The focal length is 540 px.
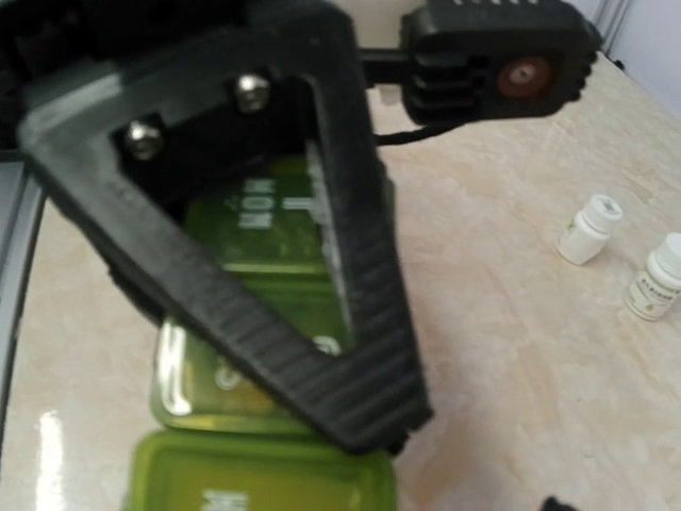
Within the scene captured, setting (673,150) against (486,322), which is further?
(673,150)

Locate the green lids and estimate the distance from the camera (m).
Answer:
(218, 373), 0.087 m

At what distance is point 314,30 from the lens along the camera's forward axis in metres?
0.096

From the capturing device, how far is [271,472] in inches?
3.14

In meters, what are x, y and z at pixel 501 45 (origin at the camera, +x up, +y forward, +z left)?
(0.053, 0.129, -0.042)

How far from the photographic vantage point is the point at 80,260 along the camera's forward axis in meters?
0.318

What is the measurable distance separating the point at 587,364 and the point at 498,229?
12.5 centimetres

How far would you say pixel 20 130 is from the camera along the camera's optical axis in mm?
85

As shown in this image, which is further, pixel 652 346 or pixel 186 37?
pixel 652 346

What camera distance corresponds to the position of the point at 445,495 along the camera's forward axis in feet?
0.817

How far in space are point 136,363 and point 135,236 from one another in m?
0.214

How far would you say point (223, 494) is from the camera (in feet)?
0.257

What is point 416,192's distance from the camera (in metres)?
0.416

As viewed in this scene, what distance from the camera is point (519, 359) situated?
0.315m

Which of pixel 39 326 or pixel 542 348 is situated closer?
pixel 39 326

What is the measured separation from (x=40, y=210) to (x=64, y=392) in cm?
15.0

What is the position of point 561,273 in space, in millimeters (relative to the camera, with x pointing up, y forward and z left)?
(-13, 376, -164)
